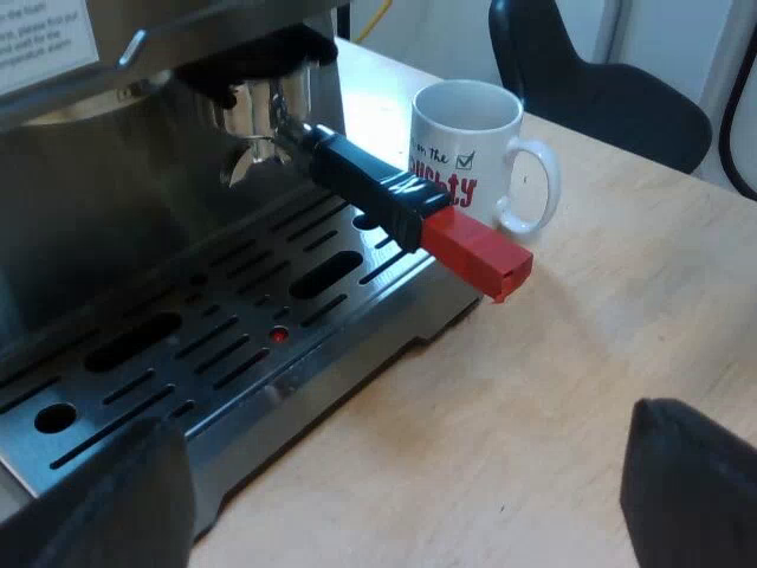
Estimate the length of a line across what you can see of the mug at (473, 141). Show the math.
Physical span ≈ 13.0 cm
Edge pixels: (415, 97), (556, 204)
Apparent span = √((556 − 415)² + (204 − 97)²) = 177 px
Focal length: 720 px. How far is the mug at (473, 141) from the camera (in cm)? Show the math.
Distance from the camera = focal length × physical span / apparent span = 720 × 13.0 / 177 = 52.9 cm
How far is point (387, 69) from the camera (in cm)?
77.5
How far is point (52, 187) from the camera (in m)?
0.354
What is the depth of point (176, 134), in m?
0.396
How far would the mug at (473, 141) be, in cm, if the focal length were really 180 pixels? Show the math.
Distance from the camera = focal length × physical span / apparent span = 180 × 13.0 / 177 = 13.2 cm
